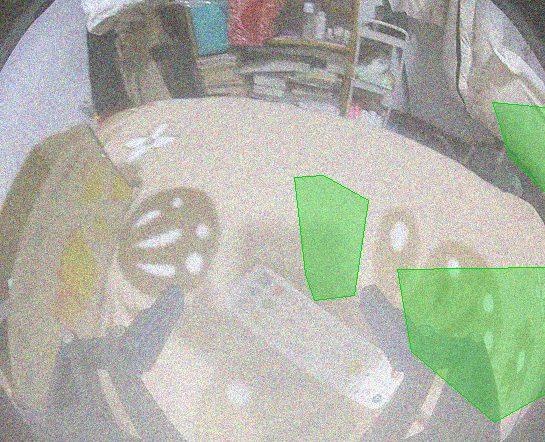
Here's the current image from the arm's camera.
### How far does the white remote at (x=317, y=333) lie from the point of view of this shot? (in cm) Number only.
12.6

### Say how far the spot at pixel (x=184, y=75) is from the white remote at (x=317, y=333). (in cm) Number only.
117.2

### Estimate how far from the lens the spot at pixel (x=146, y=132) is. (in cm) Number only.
27.4

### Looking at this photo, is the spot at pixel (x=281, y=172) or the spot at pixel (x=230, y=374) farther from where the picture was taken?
spot at pixel (x=281, y=172)

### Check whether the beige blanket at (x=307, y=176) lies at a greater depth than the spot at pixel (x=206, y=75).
no

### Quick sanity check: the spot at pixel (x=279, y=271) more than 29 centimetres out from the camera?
no

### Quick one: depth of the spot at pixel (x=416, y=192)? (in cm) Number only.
20.0

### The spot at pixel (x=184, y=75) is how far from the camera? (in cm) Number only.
79.6

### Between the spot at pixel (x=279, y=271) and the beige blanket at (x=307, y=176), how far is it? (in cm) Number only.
10.3

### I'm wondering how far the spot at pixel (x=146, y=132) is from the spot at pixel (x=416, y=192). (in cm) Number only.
39.5

